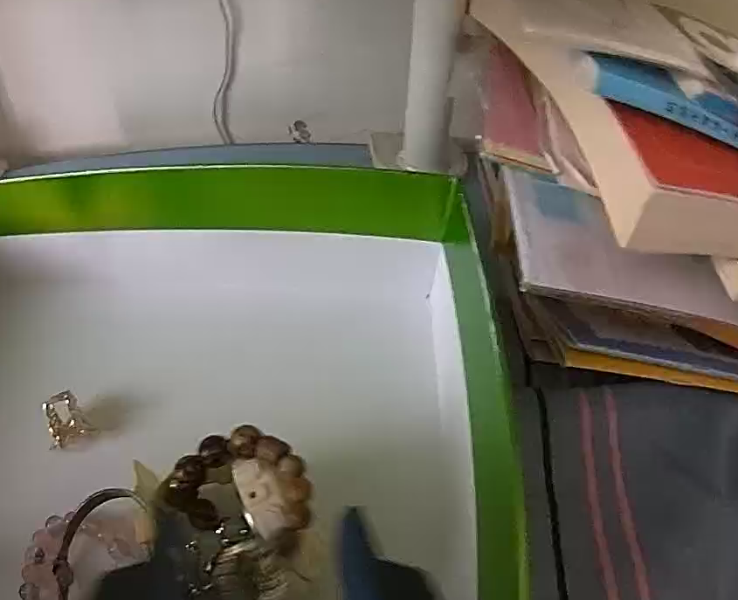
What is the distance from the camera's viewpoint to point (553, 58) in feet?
0.592

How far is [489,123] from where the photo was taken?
0.207 m

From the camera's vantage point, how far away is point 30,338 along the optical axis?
0.227 metres

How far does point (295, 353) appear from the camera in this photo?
9.32 inches

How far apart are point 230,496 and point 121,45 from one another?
32.5 cm

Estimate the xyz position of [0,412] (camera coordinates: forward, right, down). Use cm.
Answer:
(19.7, -16.5, 4.6)

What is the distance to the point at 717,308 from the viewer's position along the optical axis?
17.9cm

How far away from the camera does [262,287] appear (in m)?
0.251

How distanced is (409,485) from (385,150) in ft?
0.784

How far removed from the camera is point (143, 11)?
31.1 cm

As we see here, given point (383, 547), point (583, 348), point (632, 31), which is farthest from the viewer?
point (583, 348)

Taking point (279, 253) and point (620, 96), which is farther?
point (279, 253)

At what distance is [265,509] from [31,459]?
0.382 ft

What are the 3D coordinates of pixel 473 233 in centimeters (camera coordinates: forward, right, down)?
(19.2, 3.8, -2.4)

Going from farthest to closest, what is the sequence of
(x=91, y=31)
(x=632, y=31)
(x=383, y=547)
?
(x=91, y=31) > (x=383, y=547) > (x=632, y=31)

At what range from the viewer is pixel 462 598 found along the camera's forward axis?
0.491 feet

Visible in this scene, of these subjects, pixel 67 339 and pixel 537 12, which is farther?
pixel 67 339

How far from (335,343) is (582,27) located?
168 mm

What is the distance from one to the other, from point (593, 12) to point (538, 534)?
7.19 inches

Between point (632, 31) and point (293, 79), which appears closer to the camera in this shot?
point (632, 31)

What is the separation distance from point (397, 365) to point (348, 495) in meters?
0.066

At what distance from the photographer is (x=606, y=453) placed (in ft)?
0.688

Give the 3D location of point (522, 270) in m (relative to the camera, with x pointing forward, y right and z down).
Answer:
(0.178, 0.052, -0.011)
